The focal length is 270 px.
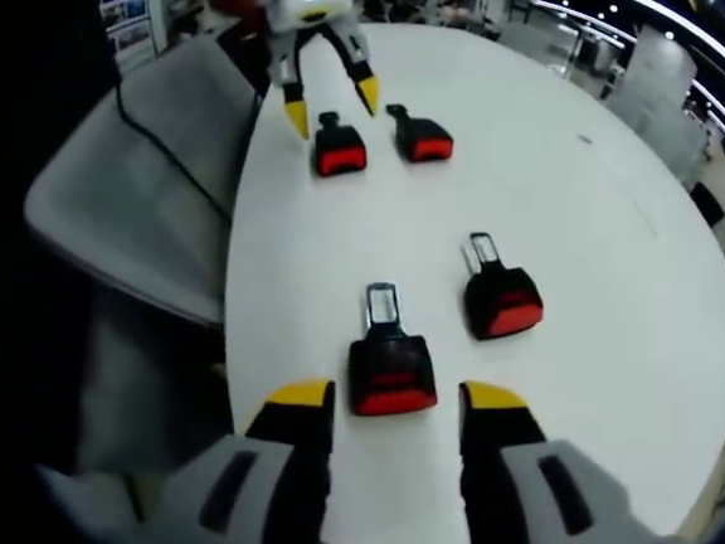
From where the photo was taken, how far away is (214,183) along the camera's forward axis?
0.264 m

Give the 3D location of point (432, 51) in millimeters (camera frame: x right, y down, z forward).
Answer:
(205, -705, 609)

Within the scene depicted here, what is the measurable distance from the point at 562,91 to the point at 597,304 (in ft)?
2.755

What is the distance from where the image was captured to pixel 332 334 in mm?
182

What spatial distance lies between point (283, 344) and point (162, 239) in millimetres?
127

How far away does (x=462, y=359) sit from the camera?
169mm

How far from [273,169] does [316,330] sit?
196mm

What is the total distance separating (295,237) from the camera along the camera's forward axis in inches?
8.90

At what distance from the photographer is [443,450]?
0.138 metres

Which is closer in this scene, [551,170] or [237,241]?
[237,241]

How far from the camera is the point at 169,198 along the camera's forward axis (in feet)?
0.600

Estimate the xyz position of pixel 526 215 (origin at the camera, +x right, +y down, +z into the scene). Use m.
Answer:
(0.170, -0.058, 0.235)

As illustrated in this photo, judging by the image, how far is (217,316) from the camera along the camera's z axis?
19.4cm

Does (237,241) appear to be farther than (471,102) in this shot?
No

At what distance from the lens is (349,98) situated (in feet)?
1.224

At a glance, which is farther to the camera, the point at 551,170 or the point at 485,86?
the point at 485,86

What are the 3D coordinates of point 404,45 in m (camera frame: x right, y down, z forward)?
(0.121, -0.748, 0.637)

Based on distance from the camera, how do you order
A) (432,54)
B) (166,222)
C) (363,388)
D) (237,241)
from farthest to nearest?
(432,54)
(237,241)
(166,222)
(363,388)

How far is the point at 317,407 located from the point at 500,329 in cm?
13.3

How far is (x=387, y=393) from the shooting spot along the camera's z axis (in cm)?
13.6

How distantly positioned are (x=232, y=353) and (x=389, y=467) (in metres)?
0.135

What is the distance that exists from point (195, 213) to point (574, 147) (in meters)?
0.574

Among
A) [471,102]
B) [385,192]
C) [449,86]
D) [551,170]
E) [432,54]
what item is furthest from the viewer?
[432,54]
